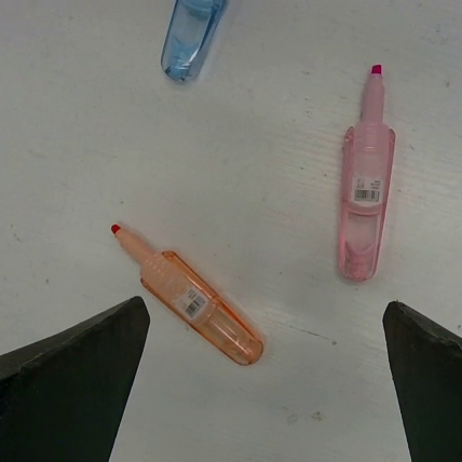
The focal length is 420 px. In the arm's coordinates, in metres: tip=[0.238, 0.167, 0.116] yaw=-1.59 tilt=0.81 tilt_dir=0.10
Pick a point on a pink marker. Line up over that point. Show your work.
Pink marker: pixel (369, 140)
Spot straight below the gripper: (293, 279)
Gap right in the image ~ 0.042 m
Gap up in the image ~ 0.076 m
Image right, in the arm's axes = (cos(yaw), sin(yaw)) = (cos(-1.59), sin(-1.59)) = (-0.019, -1.000)
Image up, in the arm's axes = (-sin(yaw), cos(yaw)) = (1.000, -0.019)
Move = gap right * image right + gap up * image up = 0.042 * (-0.019, -1.000) + 0.076 * (1.000, -0.019) = (0.075, -0.043) m
Target = tip + move = (0.238, 0.167) + (0.075, -0.043) = (0.313, 0.124) m
Distance to move = sqrt(0.075**2 + (-0.043)**2) = 0.086 m
Lined up before the move (within 0.02 m)? 0.086 >= 0.02, so no
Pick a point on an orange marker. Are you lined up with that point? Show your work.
Orange marker: pixel (167, 277)
Spot straight below the gripper: (293, 279)
Gap right in the image ~ -0.072 m
Gap up in the image ~ 0.001 m
Image right, in the arm's axes = (cos(yaw), sin(yaw)) = (cos(-1.59), sin(-1.59)) = (-0.019, -1.000)
Image up, in the arm's axes = (-sin(yaw), cos(yaw)) = (1.000, -0.019)
Move = gap right * image right + gap up * image up = -0.072 * (-0.019, -1.000) + 0.001 * (1.000, -0.019) = (0.002, 0.072) m
Target = tip + move = (0.238, 0.167) + (0.002, 0.072) = (0.240, 0.239) m
Distance to move = sqrt(0.002**2 + 0.072**2) = 0.072 m
Lined up (within 0.02 m)? 0.072 >= 0.02, so no
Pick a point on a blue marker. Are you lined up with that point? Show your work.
Blue marker: pixel (179, 54)
Spot straight below the gripper: (293, 279)
Gap right in the image ~ -0.062 m
Gap up in the image ~ 0.125 m
Image right, in the arm's axes = (cos(yaw), sin(yaw)) = (cos(-1.59), sin(-1.59)) = (-0.019, -1.000)
Image up, in the arm's axes = (-sin(yaw), cos(yaw)) = (1.000, -0.019)
Move = gap right * image right + gap up * image up = -0.062 * (-0.019, -1.000) + 0.125 * (1.000, -0.019) = (0.126, 0.060) m
Target = tip + move = (0.238, 0.167) + (0.126, 0.060) = (0.364, 0.227) m
Distance to move = sqrt(0.126**2 + 0.060**2) = 0.140 m
Lined up (within 0.02 m)? 0.140 >= 0.02, so no
